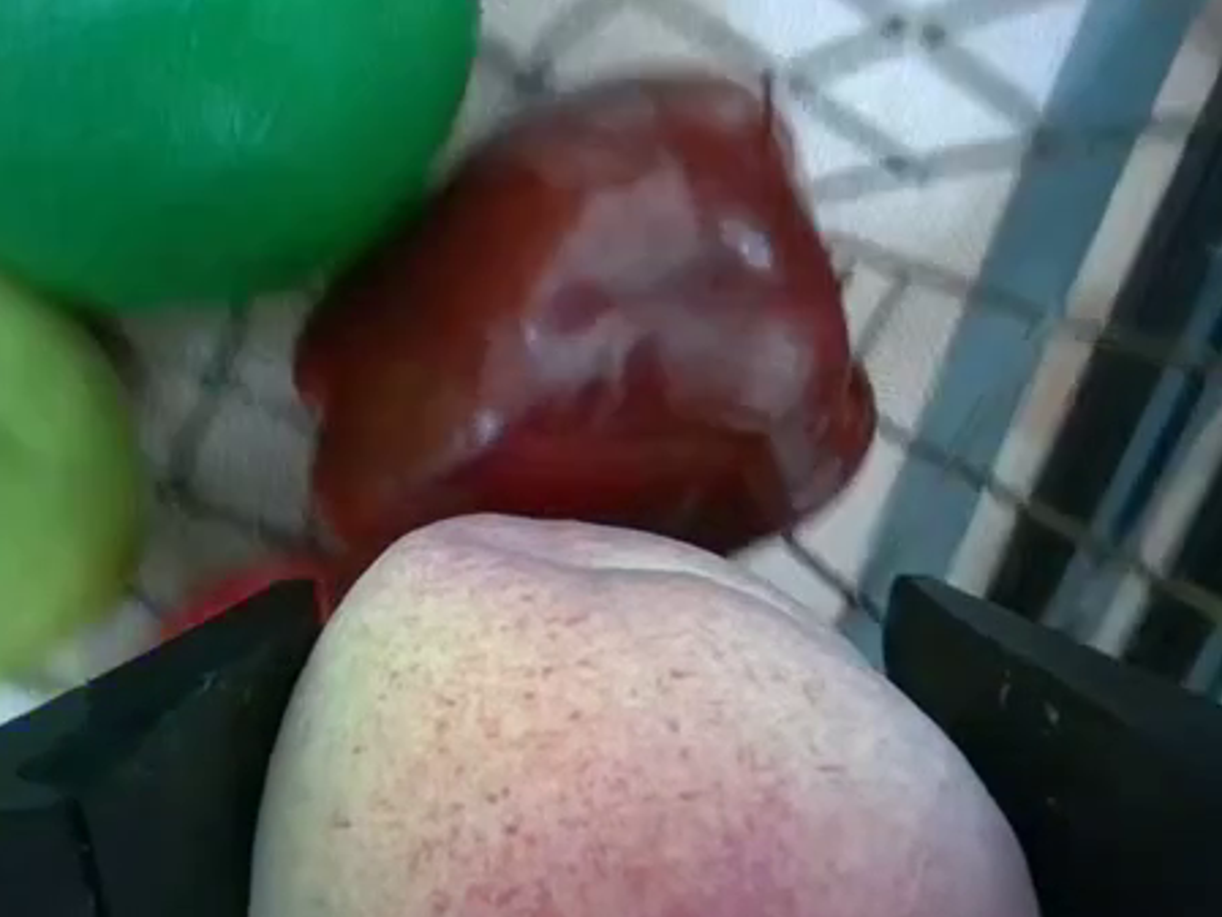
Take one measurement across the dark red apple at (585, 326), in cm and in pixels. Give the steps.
True span ≈ 8.3 cm
Endpoints: (297, 359), (838, 298)
Span in the image = √((838 - 297)² + (359 - 298)²) = 544 px
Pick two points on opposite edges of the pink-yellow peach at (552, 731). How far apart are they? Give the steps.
True span ≈ 6.0 cm
Endpoints: (281, 731), (943, 731)
Span in the image = 943 - 281 = 662 px
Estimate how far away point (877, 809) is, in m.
0.068
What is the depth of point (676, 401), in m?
0.117
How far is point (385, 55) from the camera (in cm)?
9.2
